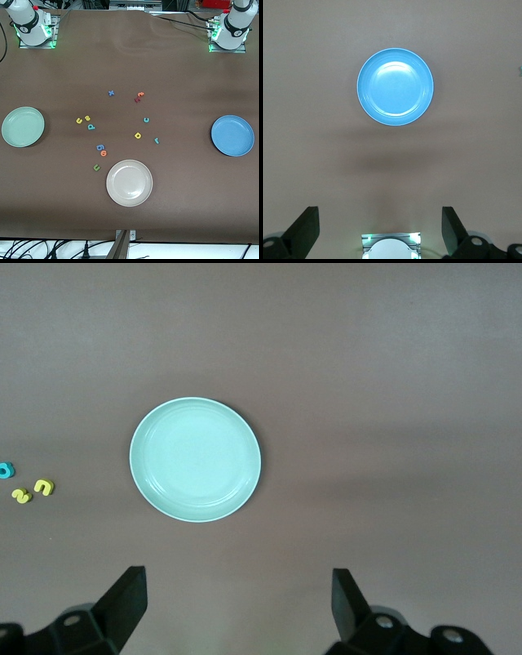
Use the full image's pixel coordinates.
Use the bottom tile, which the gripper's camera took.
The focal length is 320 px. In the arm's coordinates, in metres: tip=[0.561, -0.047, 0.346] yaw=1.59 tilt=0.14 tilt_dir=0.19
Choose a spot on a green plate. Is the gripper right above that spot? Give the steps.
Green plate: at (194, 460)
Going straight down, the gripper lands at: (248, 445)
Offset right in the image ≈ -0.084 m
Offset up in the image ≈ -0.024 m
Image right, in the arm's axes = (cos(yaw), sin(yaw)) = (cos(1.59), sin(1.59)) = (-0.019, 1.000)
Image up, in the arm's axes = (-sin(yaw), cos(yaw)) = (-1.000, -0.019)
Move = offset right × image right + offset up × image up = -0.084 × (-0.019, 1.000) + (-0.024) × (-1.000, -0.019) = (0.026, -0.084) m
Goal = tip + move = (0.561, -0.047) + (0.026, -0.084) = (0.587, -0.131) m
Length of the move = √(0.026² + (-0.084)²) = 0.088 m
Lined up (within 0.02 m)? 0.088 ≥ 0.02, so no
